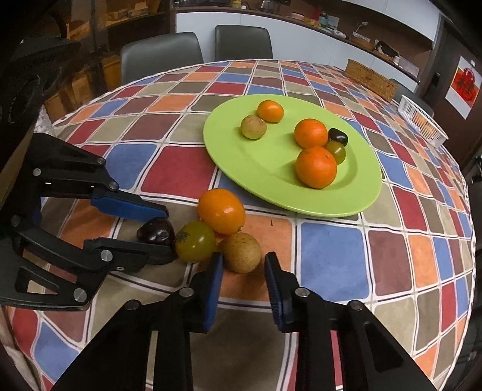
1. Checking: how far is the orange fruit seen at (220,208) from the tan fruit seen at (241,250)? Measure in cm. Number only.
3.2
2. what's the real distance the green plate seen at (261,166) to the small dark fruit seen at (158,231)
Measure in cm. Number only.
11.3
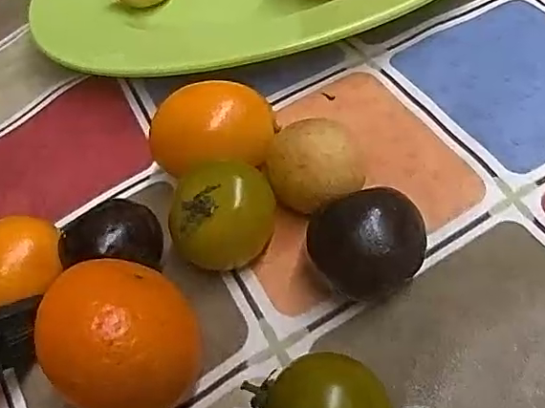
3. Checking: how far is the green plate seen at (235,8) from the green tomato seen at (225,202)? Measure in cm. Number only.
12.0
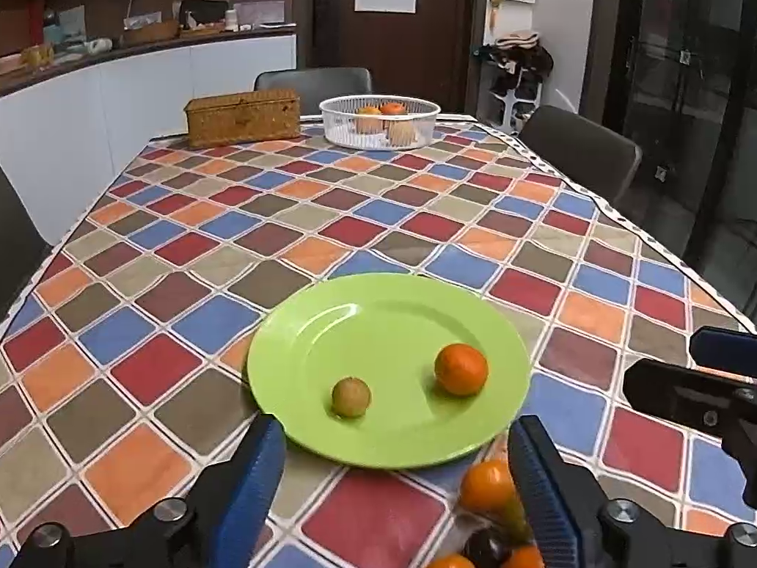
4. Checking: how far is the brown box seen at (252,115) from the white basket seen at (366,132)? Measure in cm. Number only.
26.2
